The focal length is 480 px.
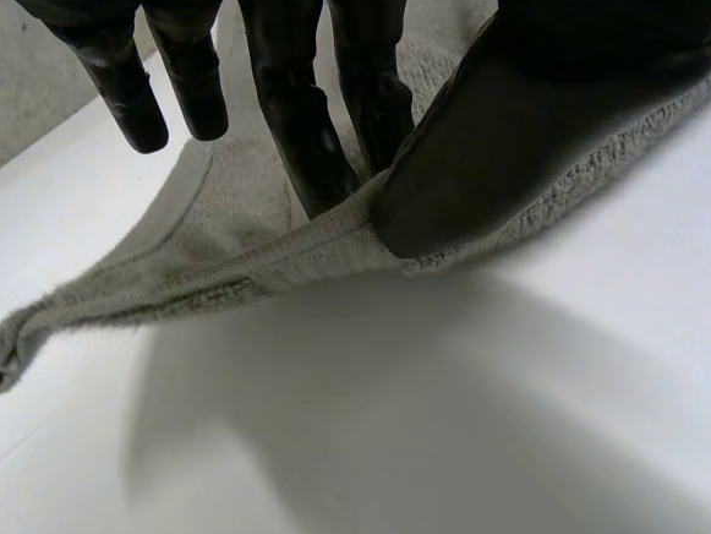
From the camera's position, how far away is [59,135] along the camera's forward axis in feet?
1.851

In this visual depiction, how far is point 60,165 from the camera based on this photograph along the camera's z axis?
0.449 metres

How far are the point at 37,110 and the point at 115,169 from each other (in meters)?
0.326

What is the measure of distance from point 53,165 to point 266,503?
443 millimetres

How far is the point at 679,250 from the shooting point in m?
0.149

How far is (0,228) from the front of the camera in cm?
38.3

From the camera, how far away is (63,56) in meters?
0.591

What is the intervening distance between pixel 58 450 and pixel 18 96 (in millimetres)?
560

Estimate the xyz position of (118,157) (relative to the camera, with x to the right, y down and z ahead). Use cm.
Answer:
(-19.6, -9.0, 39.4)

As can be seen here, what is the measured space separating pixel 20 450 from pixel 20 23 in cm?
56.5

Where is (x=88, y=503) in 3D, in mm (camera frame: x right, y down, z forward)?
(-98, 87, 172)

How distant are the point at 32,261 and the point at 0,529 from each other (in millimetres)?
191

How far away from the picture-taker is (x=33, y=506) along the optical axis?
18.1cm

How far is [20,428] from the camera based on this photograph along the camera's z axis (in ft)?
0.683

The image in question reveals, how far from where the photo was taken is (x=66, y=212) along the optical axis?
1.166 feet

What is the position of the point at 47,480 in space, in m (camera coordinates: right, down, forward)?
(-0.122, 0.085, 0.185)

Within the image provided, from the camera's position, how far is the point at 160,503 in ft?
0.529
